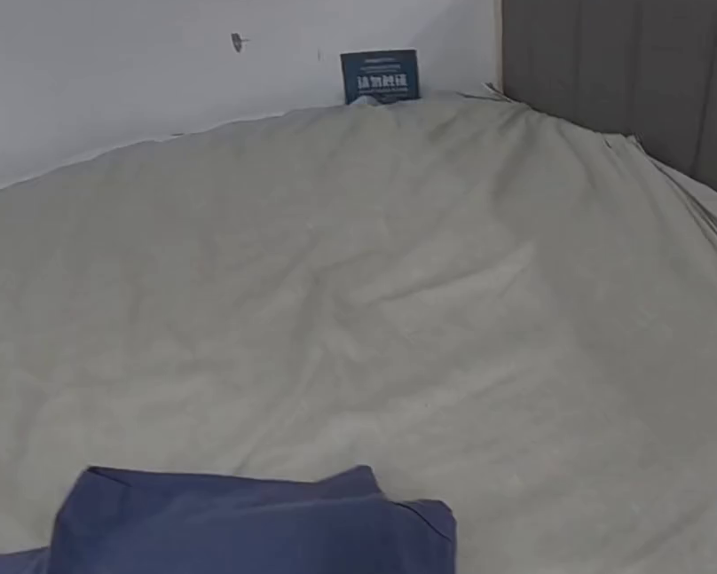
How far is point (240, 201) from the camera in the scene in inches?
23.67

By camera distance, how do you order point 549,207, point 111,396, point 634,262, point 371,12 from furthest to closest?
1. point 371,12
2. point 549,207
3. point 634,262
4. point 111,396

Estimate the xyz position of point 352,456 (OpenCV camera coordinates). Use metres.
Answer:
(-0.002, 0.097, 0.281)

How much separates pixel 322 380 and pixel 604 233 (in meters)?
0.356

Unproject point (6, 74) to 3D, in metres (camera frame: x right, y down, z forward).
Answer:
(-0.751, -0.559, 0.937)

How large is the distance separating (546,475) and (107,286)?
415 mm

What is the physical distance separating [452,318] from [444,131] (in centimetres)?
51.5

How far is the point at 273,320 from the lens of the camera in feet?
1.281

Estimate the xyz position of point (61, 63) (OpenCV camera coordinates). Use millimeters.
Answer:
(-620, -560, 971)

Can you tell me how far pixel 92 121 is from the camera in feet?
3.454

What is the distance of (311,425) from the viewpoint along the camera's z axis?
0.301 meters

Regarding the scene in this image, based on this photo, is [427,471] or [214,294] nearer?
[427,471]

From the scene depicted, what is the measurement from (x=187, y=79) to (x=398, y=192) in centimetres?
73.8

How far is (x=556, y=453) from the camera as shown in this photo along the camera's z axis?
281mm

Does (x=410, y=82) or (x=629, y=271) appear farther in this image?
(x=410, y=82)

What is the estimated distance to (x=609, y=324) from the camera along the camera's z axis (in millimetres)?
387

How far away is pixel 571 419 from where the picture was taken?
0.998ft

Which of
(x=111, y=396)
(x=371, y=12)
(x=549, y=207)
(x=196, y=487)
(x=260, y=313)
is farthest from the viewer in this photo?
(x=371, y=12)

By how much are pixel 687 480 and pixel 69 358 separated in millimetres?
459

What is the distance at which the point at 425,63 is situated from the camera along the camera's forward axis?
1.185 meters

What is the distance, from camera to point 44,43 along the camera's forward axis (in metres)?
0.936

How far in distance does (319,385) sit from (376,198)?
0.304 metres

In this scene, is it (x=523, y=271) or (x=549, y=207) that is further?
(x=549, y=207)
